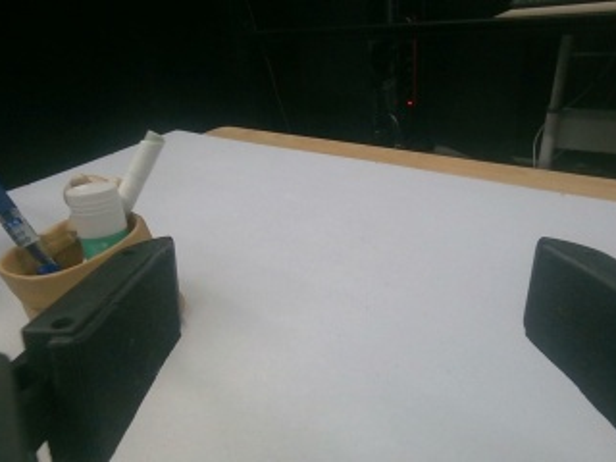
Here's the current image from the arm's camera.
Q: The surface at (266, 316) — depth?
(a) 13.0 centimetres
(b) 19.1 centimetres
(c) 8.9 centimetres
(d) 28.0 centimetres
A: (d)
Q: For this image, determine the depth of the surface at (187, 422).
(a) 38.5 centimetres
(b) 69.3 centimetres
(c) 21.3 centimetres
(d) 11.8 centimetres
A: (c)
Q: What's the distance from my viewpoint to the surface at (420, 49)?
(a) 201.8 centimetres
(b) 138.2 centimetres
A: (a)
Q: Based on this photo, what's the distance between the surface at (41, 255) and the surface at (434, 333)?
(a) 10.3 centimetres
(b) 15.5 centimetres
(c) 23.3 centimetres
A: (c)
